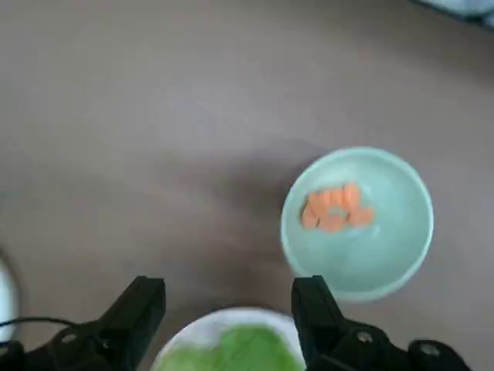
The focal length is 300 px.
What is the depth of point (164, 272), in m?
0.298
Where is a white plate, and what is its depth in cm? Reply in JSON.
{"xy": [203, 332], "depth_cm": 29.5}
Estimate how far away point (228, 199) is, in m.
0.289
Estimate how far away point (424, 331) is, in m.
0.300
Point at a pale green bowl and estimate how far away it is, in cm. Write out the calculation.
Pixel: (364, 263)
Endpoints: (294, 183), (422, 261)
Span in the image = √((422 − 294)² + (261 − 183)²) = 150 px
Real span ≈ 12.5 cm
Distance = focal length × real span ÷ span in the image = 300 × 12.5 ÷ 150 = 25.0 cm
